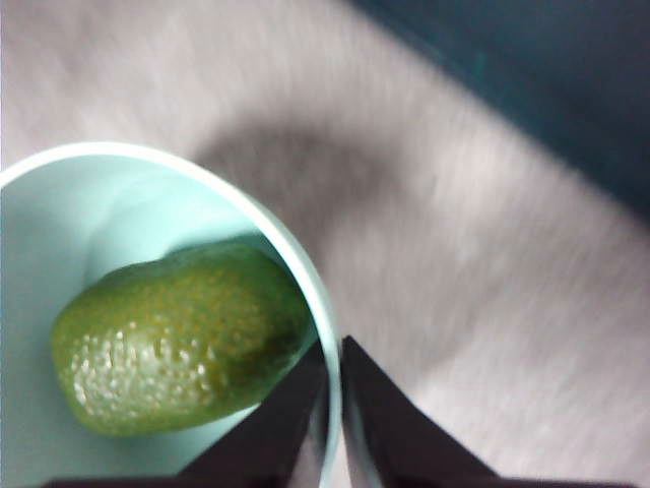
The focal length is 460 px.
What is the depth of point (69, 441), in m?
0.156
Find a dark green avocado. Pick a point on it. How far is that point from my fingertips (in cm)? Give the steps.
Where the fingertips would meet: at (336, 352), depth ~ 12.3 cm
Dark green avocado: at (178, 341), depth ~ 11.9 cm
Forward = object depth - fingertip depth = 11.9 - 12.3 = -0.4 cm
Right of the fingertips ~ -4.1 cm
Down from the fingertips ~ -0.4 cm
Straight-line distance = sqrt(forward**2 + right**2 + down**2) = sqrt((-0.4)**2 + (-4.1)**2 + (-0.4)**2) = 4.1 cm
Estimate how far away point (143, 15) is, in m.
0.172
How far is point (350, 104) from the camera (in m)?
0.159
